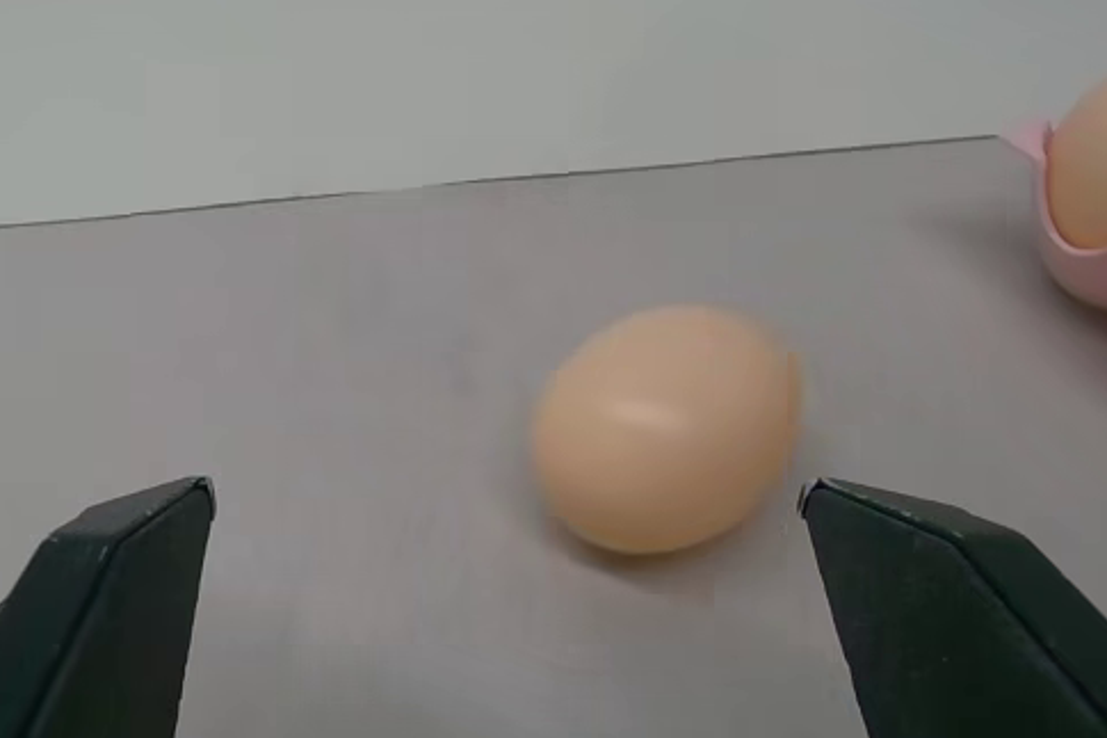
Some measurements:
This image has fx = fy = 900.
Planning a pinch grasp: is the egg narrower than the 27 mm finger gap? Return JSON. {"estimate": false}
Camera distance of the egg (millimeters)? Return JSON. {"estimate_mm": 137}
